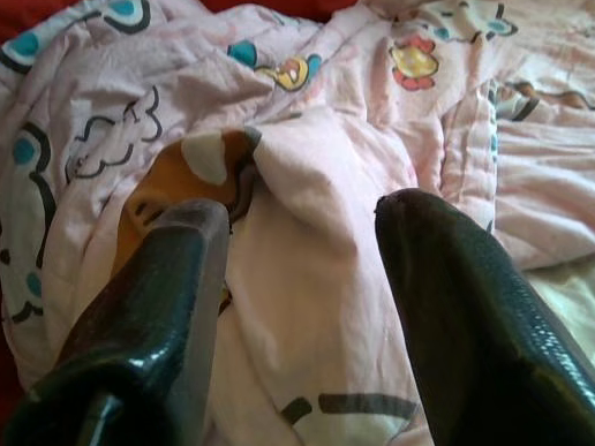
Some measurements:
**Which of these two is further from the camera: the surface at (x=518, y=101), the surface at (x=384, y=263)?**
In this photo, of the surface at (x=518, y=101) and the surface at (x=384, y=263), the more distant one is the surface at (x=518, y=101).

**Distance, the surface at (x=22, y=184) to the surface at (x=157, y=148), in centimetres?**
A straight line from the surface at (x=22, y=184) to the surface at (x=157, y=148) would be 13.0 centimetres long.

**Depth estimate for the surface at (x=215, y=294), please. Report lengths in centimetres.**
The range from the camera to the surface at (x=215, y=294) is 8.3 centimetres.

**Is the surface at (x=238, y=433) in front of the surface at (x=261, y=119), as seen from the camera? True or false?**
true

**Is the surface at (x=157, y=148) less than 19 centimetres out from the lens? True or false?**
false

**Is the surface at (x=22, y=184) less than 93 centimetres out from the lens? True or false?**
true

